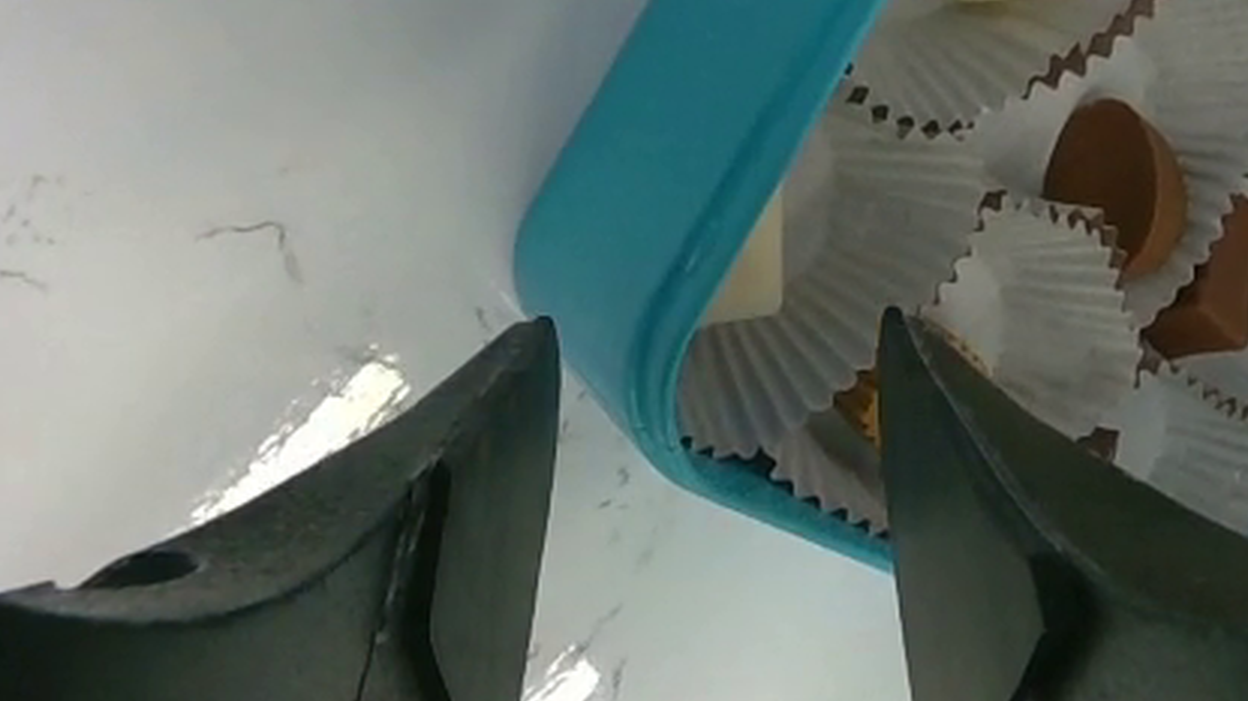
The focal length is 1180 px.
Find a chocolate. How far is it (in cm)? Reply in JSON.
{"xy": [1111, 163], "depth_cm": 23.1}
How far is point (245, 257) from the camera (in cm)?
18.3
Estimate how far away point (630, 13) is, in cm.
20.1
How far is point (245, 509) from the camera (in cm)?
8.9
